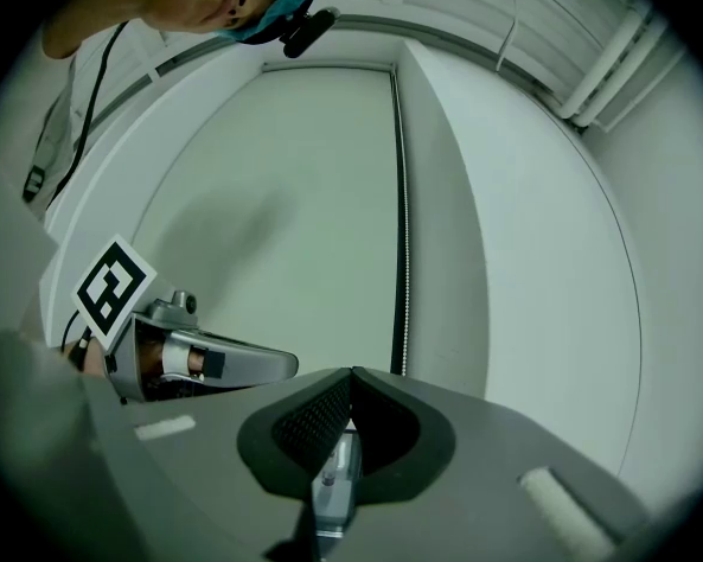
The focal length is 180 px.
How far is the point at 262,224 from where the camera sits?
33.5 cm

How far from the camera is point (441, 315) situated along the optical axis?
0.22 m

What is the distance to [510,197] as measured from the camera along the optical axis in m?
0.15

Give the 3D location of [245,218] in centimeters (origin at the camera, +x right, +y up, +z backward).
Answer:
(-22.3, 13.2, -33.8)

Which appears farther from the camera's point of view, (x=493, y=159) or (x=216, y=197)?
(x=216, y=197)

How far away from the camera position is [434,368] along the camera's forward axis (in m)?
0.22

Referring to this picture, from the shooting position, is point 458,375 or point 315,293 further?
point 315,293

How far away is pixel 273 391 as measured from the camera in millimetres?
69

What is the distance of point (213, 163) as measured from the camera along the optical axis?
38.9 centimetres

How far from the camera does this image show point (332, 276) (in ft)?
1.03

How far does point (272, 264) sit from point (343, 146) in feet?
1.19

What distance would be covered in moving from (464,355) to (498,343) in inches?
1.94

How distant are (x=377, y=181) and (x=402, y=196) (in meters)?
0.07

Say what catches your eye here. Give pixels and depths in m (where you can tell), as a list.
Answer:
- thin dark bead chain (407, 221)
- blind (285, 221): 0.340 m

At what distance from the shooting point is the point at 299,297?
0.984 feet

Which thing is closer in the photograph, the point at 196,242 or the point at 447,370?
the point at 447,370

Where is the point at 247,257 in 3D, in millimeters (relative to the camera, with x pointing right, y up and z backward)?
(-199, 45, -314)

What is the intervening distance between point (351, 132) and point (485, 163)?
16.50 inches
